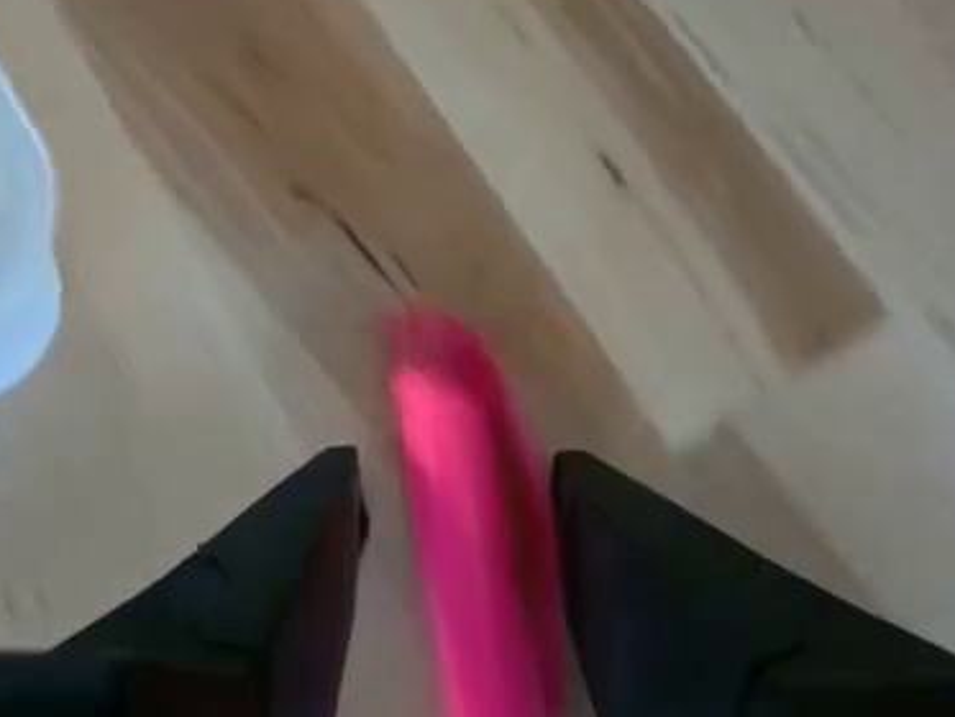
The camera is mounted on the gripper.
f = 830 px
Give the two-axis move, ignoring depth, that centers the gripper on the barrel at (444, 459). A rough figure will do. Left: 0 centimetres, up: 1 centimetre
